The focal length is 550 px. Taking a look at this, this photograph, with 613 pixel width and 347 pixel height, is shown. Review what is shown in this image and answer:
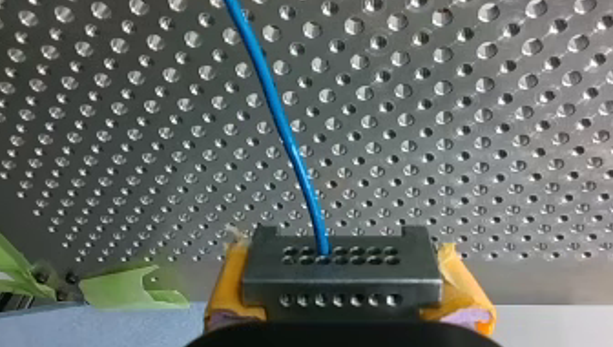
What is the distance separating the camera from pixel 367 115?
0.973 feet

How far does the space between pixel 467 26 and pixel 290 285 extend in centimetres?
18.1

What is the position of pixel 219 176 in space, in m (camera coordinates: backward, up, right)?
(-0.356, -0.002, -0.056)

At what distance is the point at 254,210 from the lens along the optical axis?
1.224 ft

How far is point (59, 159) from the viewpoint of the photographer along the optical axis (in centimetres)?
36.5

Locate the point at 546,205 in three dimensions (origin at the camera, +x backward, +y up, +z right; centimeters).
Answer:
(-33.4, -2.0, 14.9)

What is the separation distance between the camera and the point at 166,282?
1.510ft

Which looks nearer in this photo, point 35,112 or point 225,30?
point 225,30

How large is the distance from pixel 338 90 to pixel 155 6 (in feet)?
0.32

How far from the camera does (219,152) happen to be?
33.5cm

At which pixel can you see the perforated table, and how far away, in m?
[533,134], 0.290 m

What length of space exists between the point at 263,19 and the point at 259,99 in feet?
0.17

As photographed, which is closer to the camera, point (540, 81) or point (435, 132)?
point (540, 81)

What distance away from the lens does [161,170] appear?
13.95 inches

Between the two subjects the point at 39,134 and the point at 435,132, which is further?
the point at 39,134

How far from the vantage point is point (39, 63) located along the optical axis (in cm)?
30.1

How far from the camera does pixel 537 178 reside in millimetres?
316

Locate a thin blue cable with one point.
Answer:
[261,70]

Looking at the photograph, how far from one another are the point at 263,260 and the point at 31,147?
0.29m
